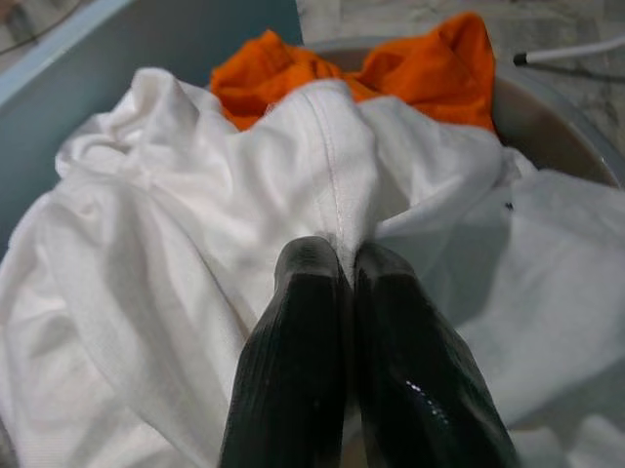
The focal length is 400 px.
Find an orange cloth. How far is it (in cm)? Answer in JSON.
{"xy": [439, 72], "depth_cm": 24.5}
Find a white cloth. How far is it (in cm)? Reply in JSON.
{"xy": [138, 268], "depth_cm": 13.5}
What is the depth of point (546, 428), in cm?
11.8
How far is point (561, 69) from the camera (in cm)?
93.8
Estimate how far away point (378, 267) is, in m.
0.079
